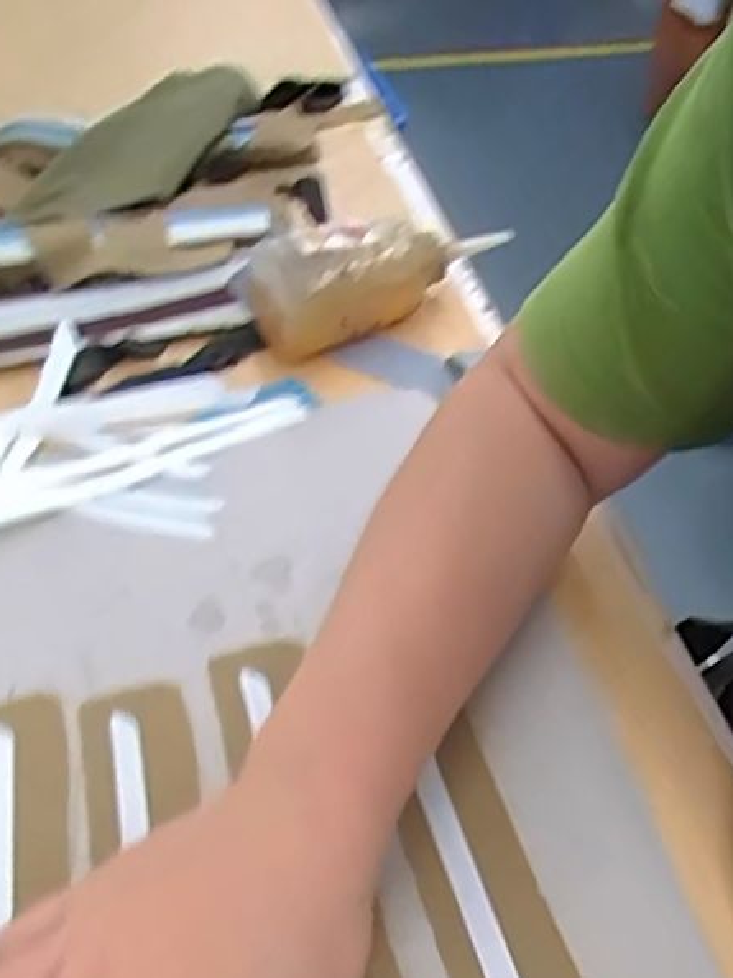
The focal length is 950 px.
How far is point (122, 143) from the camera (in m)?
0.71
